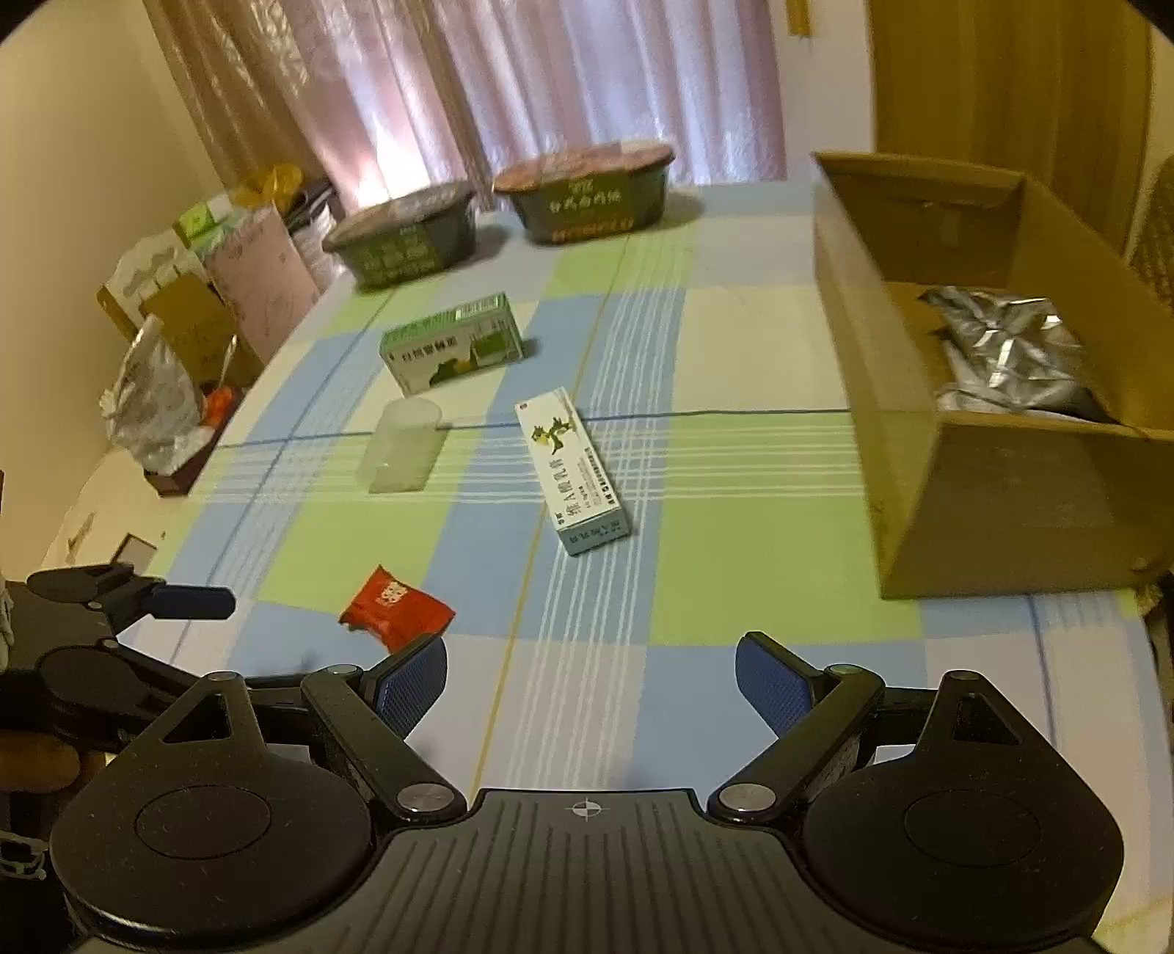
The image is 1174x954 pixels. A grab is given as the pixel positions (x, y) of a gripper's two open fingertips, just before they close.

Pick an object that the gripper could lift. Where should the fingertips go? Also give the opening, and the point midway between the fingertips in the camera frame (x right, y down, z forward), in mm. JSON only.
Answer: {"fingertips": [[525, 485], [610, 453]], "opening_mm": 59, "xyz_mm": [-14, -26, 362]}

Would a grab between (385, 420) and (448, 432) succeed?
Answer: Yes

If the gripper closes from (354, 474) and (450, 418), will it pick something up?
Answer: Yes

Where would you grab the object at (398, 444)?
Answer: [[353, 474], [445, 411]]

